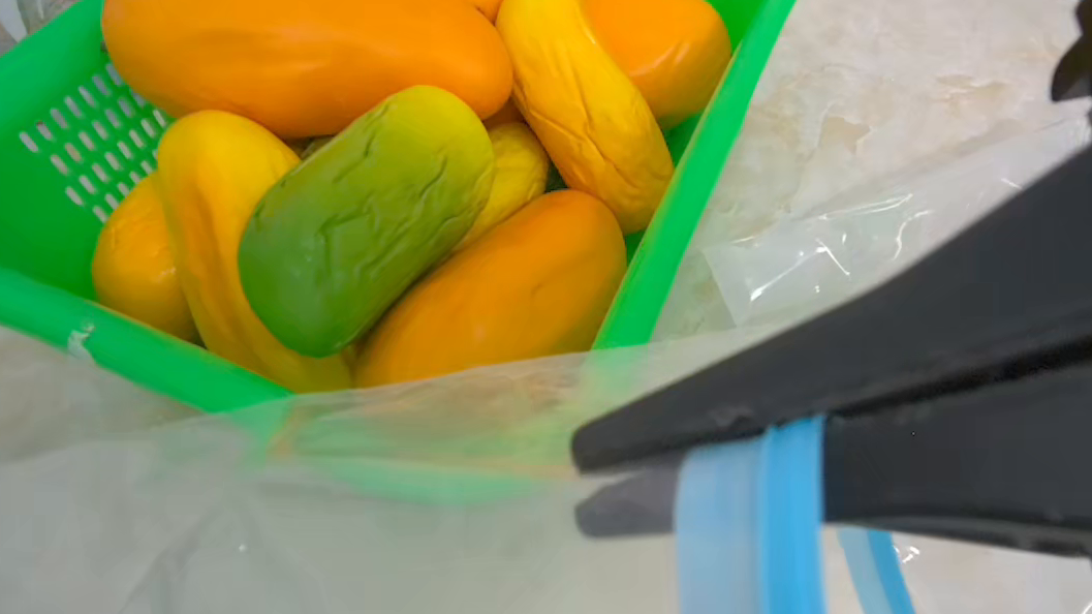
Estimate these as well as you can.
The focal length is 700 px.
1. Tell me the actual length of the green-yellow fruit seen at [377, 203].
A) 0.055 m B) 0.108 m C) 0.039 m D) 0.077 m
B) 0.108 m
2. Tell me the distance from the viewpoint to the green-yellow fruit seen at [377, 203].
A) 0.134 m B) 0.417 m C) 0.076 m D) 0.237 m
D) 0.237 m
